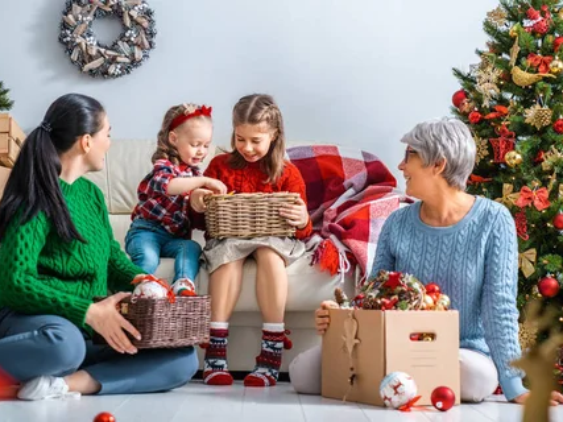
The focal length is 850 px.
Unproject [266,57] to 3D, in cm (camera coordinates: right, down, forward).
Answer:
(-7, -74, 411)

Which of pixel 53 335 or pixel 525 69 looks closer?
pixel 53 335

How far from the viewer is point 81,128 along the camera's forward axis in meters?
2.34

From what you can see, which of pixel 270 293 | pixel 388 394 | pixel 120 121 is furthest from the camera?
pixel 120 121

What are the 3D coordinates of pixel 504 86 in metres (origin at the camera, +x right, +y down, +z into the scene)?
(0.82, -0.46, 3.14)

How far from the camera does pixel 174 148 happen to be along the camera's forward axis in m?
3.13

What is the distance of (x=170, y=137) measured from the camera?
10.2 ft

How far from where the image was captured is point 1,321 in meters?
2.27

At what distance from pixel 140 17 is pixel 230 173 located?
1.35 metres

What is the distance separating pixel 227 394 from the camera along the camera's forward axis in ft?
7.79

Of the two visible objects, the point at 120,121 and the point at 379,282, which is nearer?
the point at 379,282

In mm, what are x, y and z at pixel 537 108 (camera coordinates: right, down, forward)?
(904, -361, 2996)

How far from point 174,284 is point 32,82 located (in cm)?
199

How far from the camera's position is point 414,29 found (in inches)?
161

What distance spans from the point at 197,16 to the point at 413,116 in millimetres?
1157

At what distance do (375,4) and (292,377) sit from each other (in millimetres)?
2218

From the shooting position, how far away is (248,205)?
2795 mm

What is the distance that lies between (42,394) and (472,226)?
123cm

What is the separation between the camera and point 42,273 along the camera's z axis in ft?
7.49

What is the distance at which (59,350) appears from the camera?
2.13 meters

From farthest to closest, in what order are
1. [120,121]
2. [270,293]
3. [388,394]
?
[120,121], [270,293], [388,394]

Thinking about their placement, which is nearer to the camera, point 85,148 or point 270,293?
point 85,148

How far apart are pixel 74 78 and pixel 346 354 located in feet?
7.84
